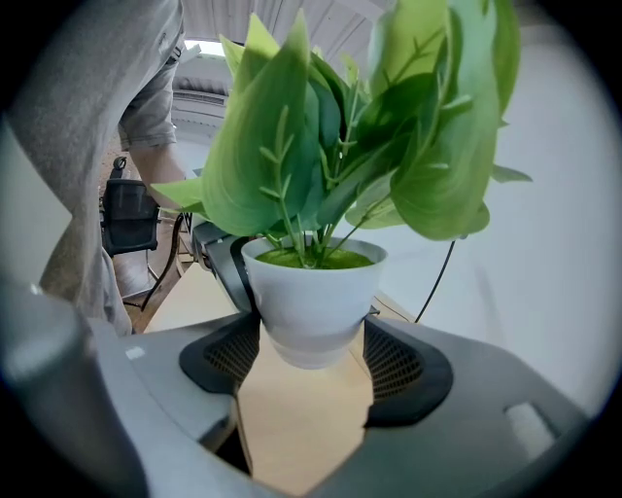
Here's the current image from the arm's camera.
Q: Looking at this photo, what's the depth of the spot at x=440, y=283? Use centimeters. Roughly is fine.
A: 54 centimeters, roughly.
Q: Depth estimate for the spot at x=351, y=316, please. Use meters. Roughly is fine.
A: 0.07 meters or so.
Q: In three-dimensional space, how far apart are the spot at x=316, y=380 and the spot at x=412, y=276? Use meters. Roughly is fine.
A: Straight line: 0.69 meters.
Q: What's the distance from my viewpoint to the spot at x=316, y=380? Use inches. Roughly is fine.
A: Close to 9 inches.
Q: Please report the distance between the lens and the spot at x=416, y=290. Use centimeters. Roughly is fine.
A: I'd say 64 centimeters.
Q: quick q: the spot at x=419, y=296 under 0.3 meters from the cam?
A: nope
